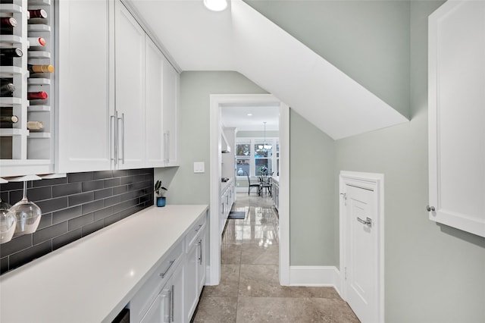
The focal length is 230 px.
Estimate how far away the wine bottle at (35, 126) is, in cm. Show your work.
Edge pixels: (27, 126), (43, 126)
True span: about 6.3 cm
Apparent span = 43 - 27 = 16 px
Distance from the camera = focal length * true span / apparent span = 230 * 6.3 / 16 = 90.6 cm
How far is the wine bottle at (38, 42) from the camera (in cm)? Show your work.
Edge pixels: (28, 42), (46, 42)
True span: about 6.8 cm
Apparent span = 46 - 28 = 18 px
Distance from the camera = focal length * true span / apparent span = 230 * 6.8 / 18 = 86.9 cm
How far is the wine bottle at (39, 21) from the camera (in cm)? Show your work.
Edge pixels: (27, 21), (48, 21)
True span: about 8.1 cm
Apparent span = 48 - 27 = 21 px
Distance from the camera = focal length * true span / apparent span = 230 * 8.1 / 21 = 88.7 cm
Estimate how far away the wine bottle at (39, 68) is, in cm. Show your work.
Edge pixels: (28, 68), (54, 68)
True span: about 9.8 cm
Apparent span = 54 - 28 = 26 px
Distance from the camera = focal length * true span / apparent span = 230 * 9.8 / 26 = 86.7 cm
